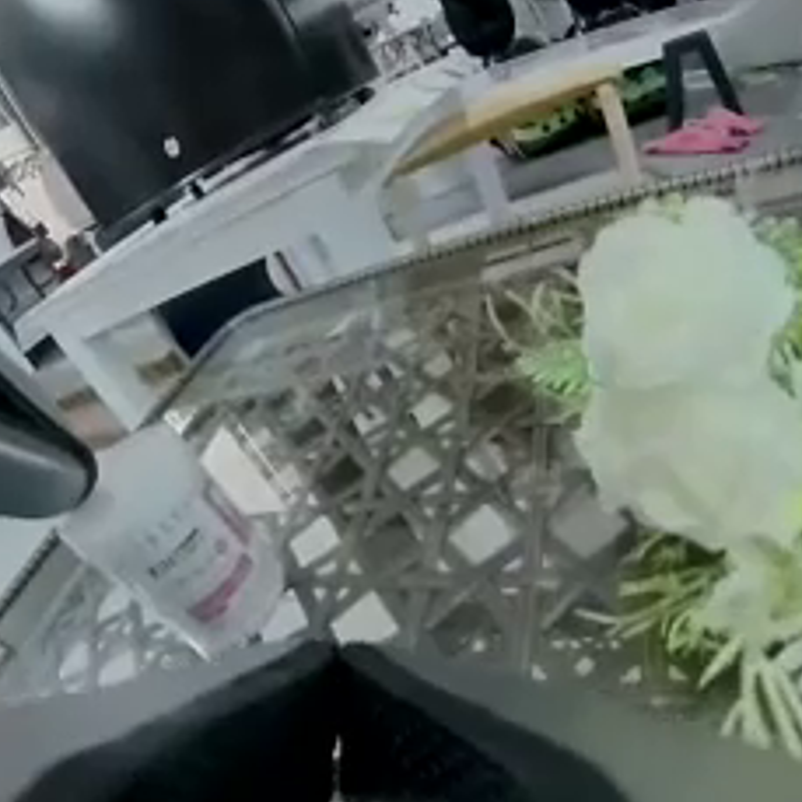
- How far back from the lens is the cotton swab container? Use cm.
- about 18.0 cm
- need width of the cotton swab container
Use cm.
- about 5.4 cm
